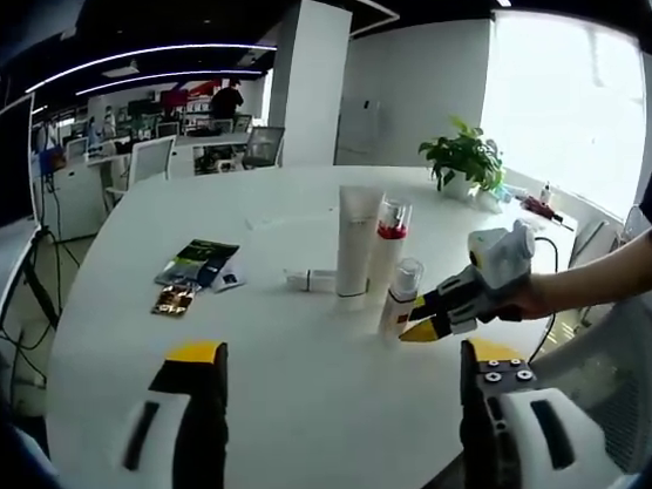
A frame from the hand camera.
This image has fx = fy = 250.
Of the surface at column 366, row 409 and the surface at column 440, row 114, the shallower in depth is the surface at column 366, row 409.
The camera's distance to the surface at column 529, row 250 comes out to 19.2 centimeters.
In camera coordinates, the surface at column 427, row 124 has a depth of 249.7 centimeters.
